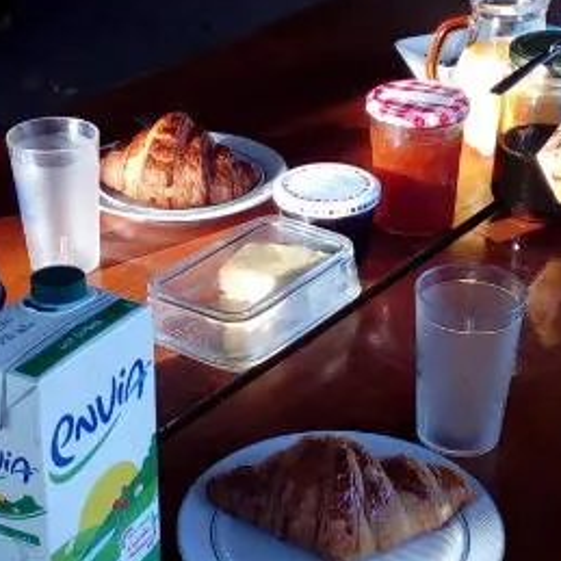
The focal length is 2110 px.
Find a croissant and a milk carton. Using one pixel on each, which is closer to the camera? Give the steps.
Croissant: at (341, 497), depth: about 113.8 cm
Milk carton: at (59, 471), depth: about 100.0 cm
Compare the depths: 100.0 < 113.8
Answer: milk carton
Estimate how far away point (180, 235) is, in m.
1.50
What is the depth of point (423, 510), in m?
1.15
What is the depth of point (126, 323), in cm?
102.1
